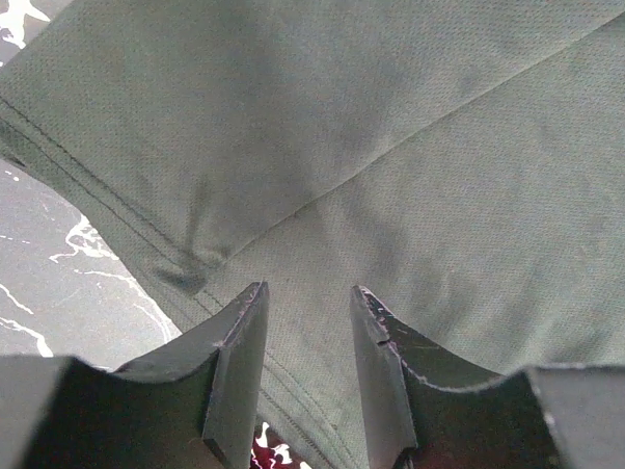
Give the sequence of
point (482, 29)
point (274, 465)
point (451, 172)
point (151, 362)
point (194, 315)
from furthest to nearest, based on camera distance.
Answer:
point (274, 465)
point (194, 315)
point (451, 172)
point (482, 29)
point (151, 362)

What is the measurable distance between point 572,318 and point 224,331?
0.180 meters

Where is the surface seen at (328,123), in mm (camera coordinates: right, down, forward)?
(6, -43, 158)

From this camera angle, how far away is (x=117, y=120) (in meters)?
0.158

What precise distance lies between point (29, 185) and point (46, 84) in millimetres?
44

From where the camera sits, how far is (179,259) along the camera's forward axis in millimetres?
184

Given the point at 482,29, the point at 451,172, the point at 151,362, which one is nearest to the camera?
the point at 151,362

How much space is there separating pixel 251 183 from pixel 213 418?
0.366 feet

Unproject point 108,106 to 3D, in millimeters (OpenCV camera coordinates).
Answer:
(-79, -49, 156)

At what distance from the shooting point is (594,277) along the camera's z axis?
0.185 meters

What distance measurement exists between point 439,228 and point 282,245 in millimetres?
69

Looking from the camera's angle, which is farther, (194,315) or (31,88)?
(194,315)

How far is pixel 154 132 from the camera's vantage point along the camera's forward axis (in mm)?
160

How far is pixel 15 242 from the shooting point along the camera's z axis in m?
0.181

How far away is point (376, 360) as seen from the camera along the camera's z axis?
90mm

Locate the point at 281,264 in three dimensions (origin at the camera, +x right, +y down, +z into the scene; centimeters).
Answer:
(-1.4, 1.4, 18.5)

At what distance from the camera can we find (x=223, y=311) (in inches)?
4.40

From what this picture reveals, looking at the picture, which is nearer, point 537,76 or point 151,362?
point 151,362

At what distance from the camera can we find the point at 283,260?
18.4 centimetres

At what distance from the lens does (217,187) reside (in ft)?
0.557

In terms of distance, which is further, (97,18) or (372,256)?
(372,256)

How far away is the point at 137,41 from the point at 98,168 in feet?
0.176

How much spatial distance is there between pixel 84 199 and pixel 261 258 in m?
0.079
